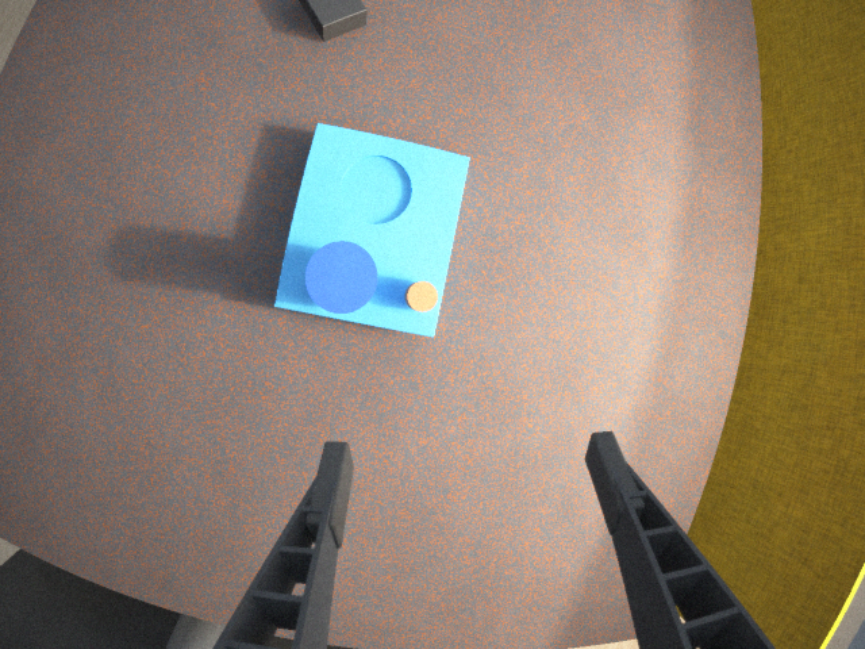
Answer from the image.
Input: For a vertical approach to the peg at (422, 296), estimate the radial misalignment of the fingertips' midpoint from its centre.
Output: Approx. 5 cm.
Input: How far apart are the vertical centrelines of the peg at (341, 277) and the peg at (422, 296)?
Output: Approx. 5 cm.
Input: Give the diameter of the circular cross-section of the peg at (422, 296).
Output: Approx. 2 cm.
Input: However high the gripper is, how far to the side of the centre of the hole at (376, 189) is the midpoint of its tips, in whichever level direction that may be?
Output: Approx. 12 cm.
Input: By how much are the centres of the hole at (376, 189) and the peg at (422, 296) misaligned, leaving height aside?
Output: Approx. 8 cm.
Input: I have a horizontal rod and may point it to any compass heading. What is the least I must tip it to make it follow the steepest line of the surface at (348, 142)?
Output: Approx. 0 degrees.
